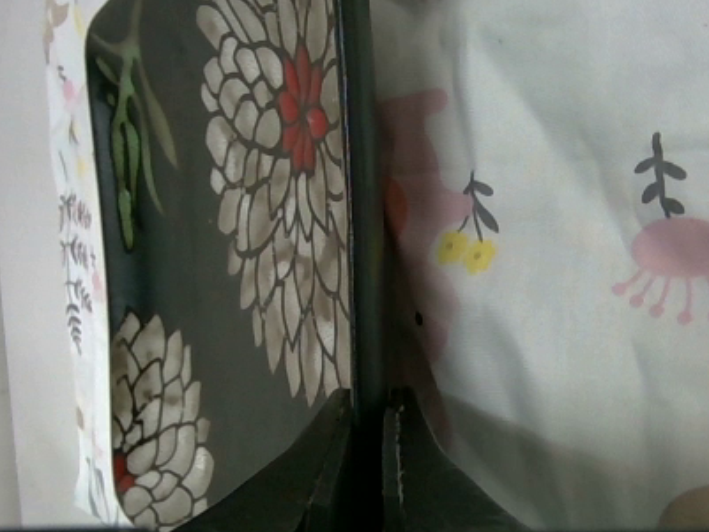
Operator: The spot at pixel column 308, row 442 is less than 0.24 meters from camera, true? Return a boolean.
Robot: true
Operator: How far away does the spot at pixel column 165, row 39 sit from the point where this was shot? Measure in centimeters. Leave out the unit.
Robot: 22
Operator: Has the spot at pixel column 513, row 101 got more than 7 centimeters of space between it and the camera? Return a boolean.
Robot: true
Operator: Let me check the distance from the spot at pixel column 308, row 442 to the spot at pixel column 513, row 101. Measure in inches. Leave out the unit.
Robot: 3
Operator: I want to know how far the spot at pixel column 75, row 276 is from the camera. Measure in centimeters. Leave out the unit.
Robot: 42
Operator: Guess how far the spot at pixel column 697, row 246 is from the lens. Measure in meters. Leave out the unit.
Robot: 0.10
